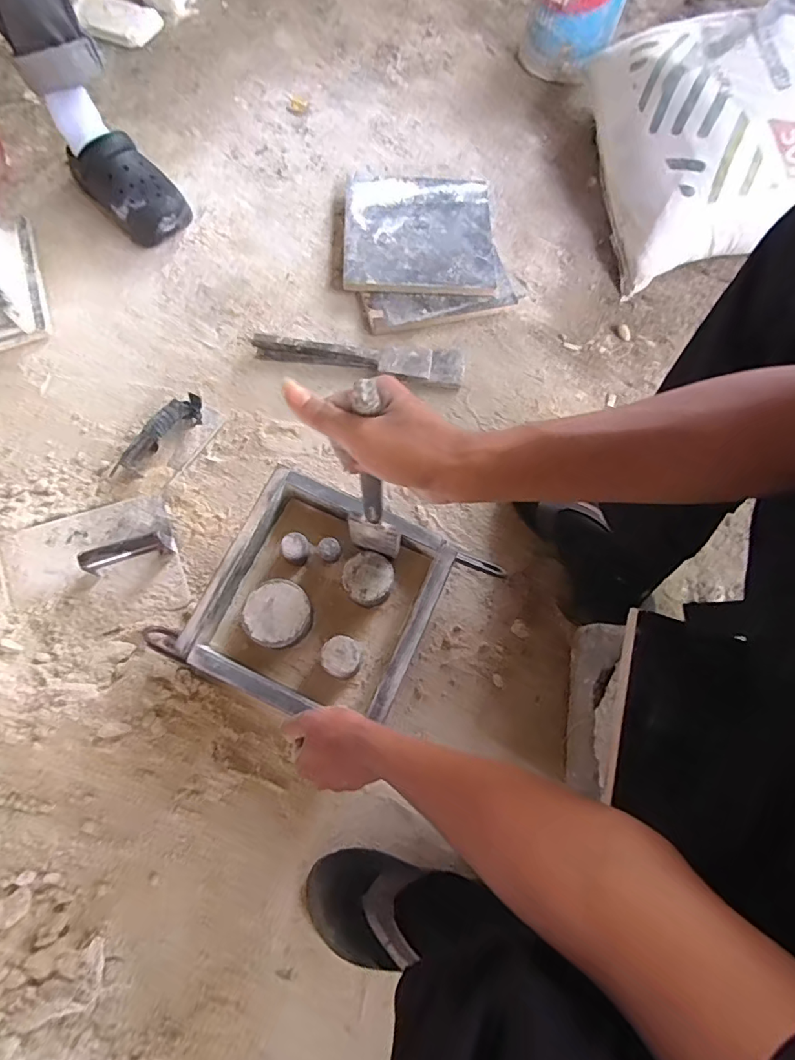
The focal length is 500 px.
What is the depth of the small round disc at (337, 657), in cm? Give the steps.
Opposite edges: (340, 635), (340, 680)
True size ≈ 5.0 cm
Apparent size = 680 - 635 = 45 px
Depth = focal length · true size / apparent size = 500 · 5.0 / 45 = 55.6 cm
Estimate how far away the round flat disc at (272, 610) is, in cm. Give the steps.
Opposite edges: (241, 614), (312, 614)
True size ≈ 8.1 cm
Apparent size = 312 - 241 = 71 px
Depth = focal length · true size / apparent size = 500 · 8.1 / 71 = 57.0 cm
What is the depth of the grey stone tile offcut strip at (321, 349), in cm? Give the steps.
Opposite edges: (251, 344), (377, 363)
True size ≈ 20.2 cm
Apparent size = √((377 - 251)² + (363 - 344)²) = 127 px
Depth = focal length · true size / apparent size = 500 · 20.2 / 127 = 79.5 cm
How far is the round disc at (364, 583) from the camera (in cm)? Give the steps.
Opposite edges: (367, 551), (367, 608)
True size ≈ 6.7 cm
Apparent size = 608 - 551 = 57 px
Depth = focal length · true size / apparent size = 500 · 6.7 / 57 = 58.8 cm
